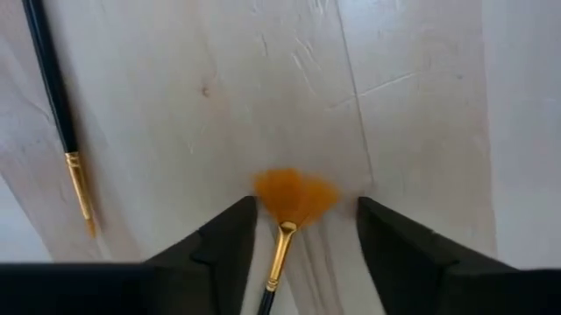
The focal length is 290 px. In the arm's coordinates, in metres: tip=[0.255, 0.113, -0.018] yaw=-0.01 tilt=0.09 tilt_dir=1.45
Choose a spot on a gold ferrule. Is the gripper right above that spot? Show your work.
Gold ferrule: at (78, 178)
Where the gripper would land: (308, 207)
Offset right in the picture ≈ -0.083 m
Offset up in the picture ≈ 0.013 m
Picture right, in the arm's axes = (cos(yaw), sin(yaw)) = (cos(-0.01), sin(-0.01)) = (1.000, -0.010)
Picture up, in the arm's axes = (-sin(yaw), cos(yaw)) = (0.010, 1.000)
Move = offset right × picture right + offset up × picture up = -0.083 × (1.000, -0.010) + 0.013 × (0.010, 1.000) = (-0.083, 0.014) m
New position = tip + move = (0.255, 0.113) + (-0.083, 0.014) = (0.172, 0.127) m
Length of the move = √((-0.083)² + 0.014²) = 0.084 m
Lined up (within 0.02 m)? 0.084 ≥ 0.02, so no
